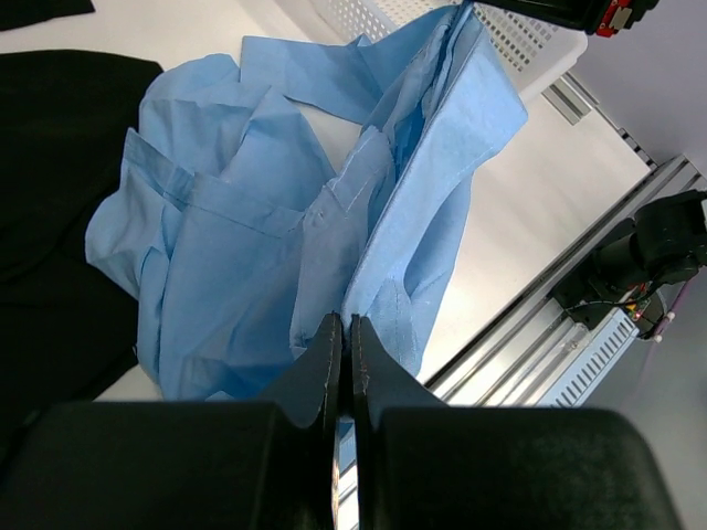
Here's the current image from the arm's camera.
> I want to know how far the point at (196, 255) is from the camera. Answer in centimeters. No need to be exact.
~37 cm.
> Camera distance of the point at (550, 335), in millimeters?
~523 mm.
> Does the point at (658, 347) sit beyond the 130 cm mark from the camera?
No.
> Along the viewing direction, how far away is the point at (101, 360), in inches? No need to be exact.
~14 in.
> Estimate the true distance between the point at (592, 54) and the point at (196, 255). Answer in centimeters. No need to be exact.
~75 cm.
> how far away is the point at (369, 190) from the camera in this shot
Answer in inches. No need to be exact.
~7 in.
